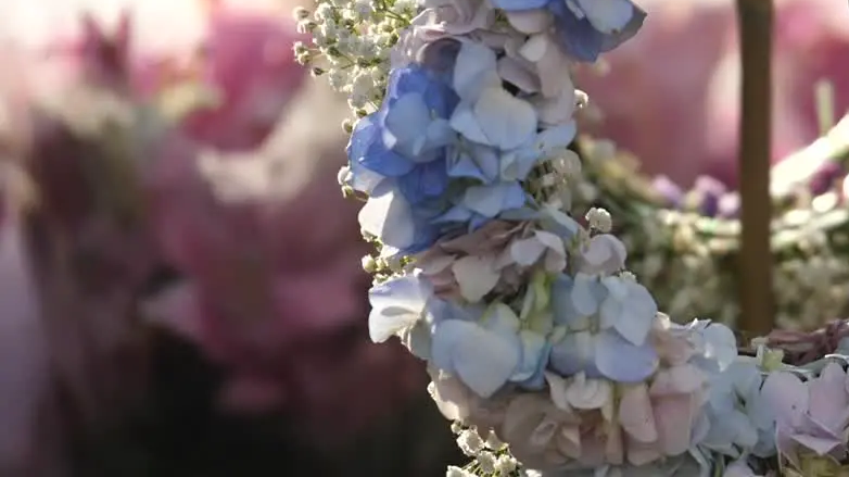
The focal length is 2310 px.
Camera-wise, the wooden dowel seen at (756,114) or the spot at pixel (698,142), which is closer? Comparing how far the wooden dowel seen at (756,114) and the spot at pixel (698,142) are from the camera, the nearer is the wooden dowel seen at (756,114).
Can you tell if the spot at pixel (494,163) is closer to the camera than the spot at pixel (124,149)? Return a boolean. True
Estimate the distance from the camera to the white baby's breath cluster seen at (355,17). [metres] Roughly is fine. Relative to the camera, the white baby's breath cluster seen at (355,17) sits at a depth of 0.77 metres.
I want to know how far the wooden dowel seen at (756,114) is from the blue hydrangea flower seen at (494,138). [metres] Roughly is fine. The distance from the wooden dowel seen at (756,114) to the blue hydrangea flower seen at (494,138) is 0.21 metres.
